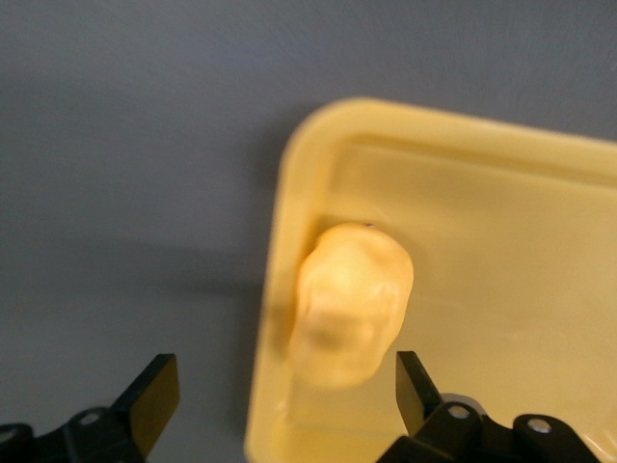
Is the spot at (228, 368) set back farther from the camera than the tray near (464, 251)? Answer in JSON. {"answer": true}
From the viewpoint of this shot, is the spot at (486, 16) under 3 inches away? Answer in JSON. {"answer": false}
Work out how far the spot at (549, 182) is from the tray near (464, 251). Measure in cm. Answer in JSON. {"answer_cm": 5.8}
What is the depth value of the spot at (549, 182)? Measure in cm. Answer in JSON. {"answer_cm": 20.2}
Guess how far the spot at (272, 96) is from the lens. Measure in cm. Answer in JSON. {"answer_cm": 18.6}
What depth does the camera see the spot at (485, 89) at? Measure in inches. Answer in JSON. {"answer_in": 7.3}
